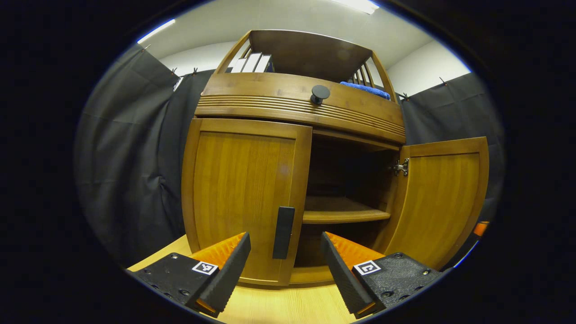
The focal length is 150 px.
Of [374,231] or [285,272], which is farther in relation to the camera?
[374,231]

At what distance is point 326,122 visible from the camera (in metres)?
0.292

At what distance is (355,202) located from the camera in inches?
19.81

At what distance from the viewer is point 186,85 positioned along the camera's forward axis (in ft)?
2.625

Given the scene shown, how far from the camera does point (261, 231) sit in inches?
11.12

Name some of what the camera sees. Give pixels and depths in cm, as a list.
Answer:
- inner shelf [344, 211]: 36.8 cm
- wooden shoe cabinet [297, 103]: 29.1 cm
- round knob [320, 94]: 25.7 cm
- dark vertical handle [283, 231]: 25.5 cm
- blue cloth [365, 88]: 33.5 cm

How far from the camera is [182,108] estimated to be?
2.632 feet

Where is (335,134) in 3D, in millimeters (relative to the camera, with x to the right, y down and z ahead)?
(110, -76, 306)

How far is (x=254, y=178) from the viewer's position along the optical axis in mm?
283

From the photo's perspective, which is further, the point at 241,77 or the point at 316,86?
the point at 241,77

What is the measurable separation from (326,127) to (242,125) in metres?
0.179

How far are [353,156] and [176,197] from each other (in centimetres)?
118.0

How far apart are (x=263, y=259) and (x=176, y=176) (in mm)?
923

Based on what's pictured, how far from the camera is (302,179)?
290 mm

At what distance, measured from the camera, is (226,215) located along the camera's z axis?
10.84 inches

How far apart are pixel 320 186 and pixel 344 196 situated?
0.129 meters

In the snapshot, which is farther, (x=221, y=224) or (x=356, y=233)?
(x=356, y=233)

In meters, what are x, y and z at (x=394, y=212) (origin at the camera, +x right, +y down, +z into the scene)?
(0.299, 0.152, 0.297)
